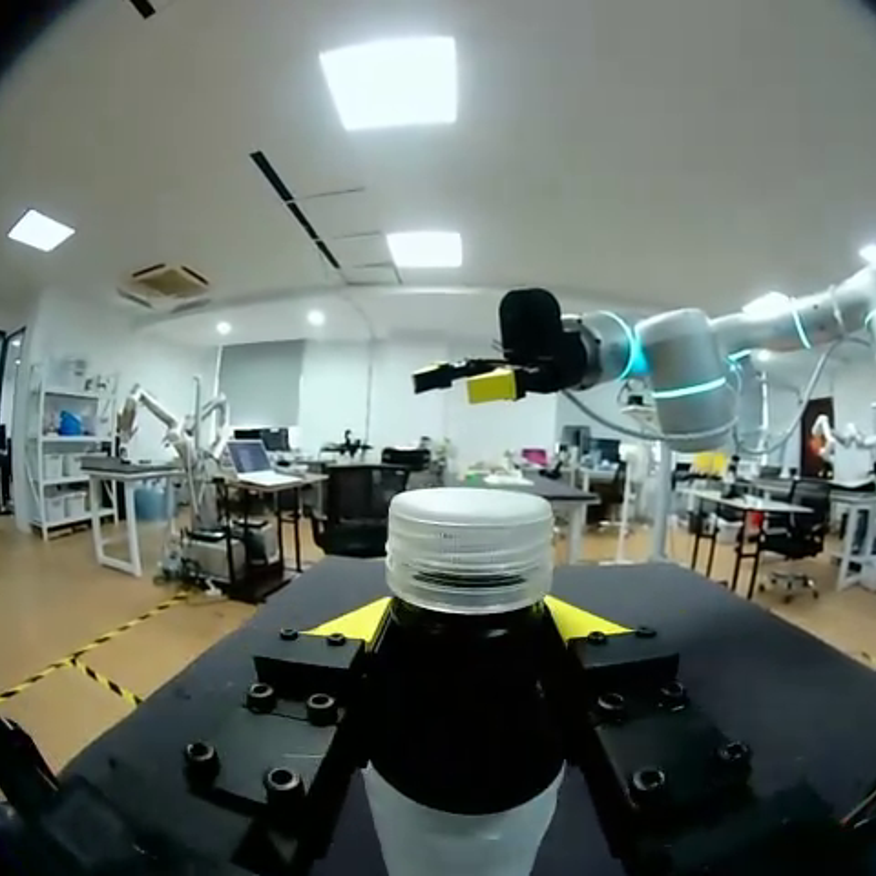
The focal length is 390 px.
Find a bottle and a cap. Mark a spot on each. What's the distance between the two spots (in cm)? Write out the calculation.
Bottle: pixel (462, 729), depth ≈ 8.2 cm
Cap: pixel (469, 546), depth ≈ 8.4 cm
Offset in the image plane ≈ 5.2 cm
Depth offset = 8.4 - 8.2 = 0.2 cm
Total distance = √(offset in the image plane² + depth offset²) = √(5.2² + 0.2²) = 5.2 cm
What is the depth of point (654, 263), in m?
2.42
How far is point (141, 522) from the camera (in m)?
2.89
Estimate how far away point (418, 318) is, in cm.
361.4
